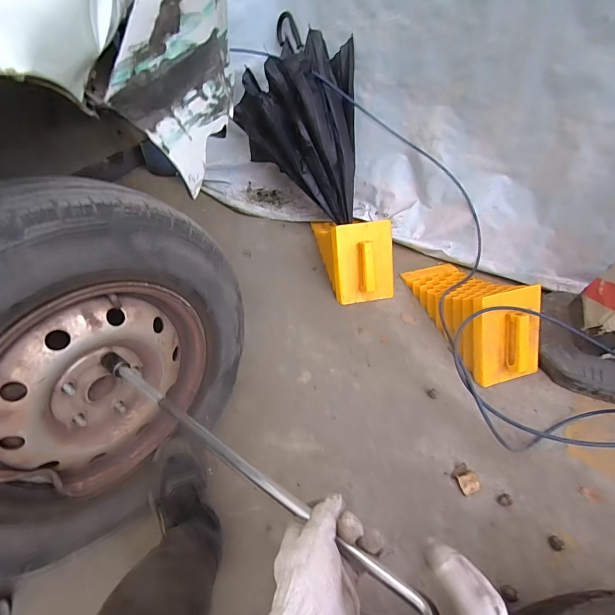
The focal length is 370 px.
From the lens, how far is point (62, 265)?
1.479 ft

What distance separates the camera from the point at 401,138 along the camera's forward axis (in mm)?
1340

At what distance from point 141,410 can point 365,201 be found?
1.144 metres

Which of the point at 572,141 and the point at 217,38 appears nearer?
the point at 217,38

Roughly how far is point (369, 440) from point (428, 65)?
1.138m

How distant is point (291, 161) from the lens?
4.106ft

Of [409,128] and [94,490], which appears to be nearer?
[94,490]

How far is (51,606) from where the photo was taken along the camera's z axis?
67.4cm

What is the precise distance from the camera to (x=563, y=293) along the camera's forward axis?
1.146 meters

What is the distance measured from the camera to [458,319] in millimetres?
1018

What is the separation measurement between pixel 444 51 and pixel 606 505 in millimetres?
1263

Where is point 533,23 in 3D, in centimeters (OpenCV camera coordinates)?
(58.6, -73.9, 95.9)

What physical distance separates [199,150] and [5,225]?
33.9cm

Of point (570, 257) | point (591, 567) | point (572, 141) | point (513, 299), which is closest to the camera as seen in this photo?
point (591, 567)

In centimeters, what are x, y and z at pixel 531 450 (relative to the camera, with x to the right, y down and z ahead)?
(52.9, 33.7, 87.3)

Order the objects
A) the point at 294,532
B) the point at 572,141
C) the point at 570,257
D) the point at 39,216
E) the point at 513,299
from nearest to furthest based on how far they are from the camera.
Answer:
the point at 294,532, the point at 39,216, the point at 513,299, the point at 572,141, the point at 570,257

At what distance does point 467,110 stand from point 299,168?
56.2 cm

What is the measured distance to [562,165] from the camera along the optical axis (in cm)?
109.8

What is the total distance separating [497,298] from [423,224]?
54.6cm

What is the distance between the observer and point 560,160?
109.3 centimetres

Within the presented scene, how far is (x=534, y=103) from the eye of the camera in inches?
41.82

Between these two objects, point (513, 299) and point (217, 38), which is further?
point (513, 299)

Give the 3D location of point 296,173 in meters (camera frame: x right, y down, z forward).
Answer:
(-0.037, -0.458, 1.260)
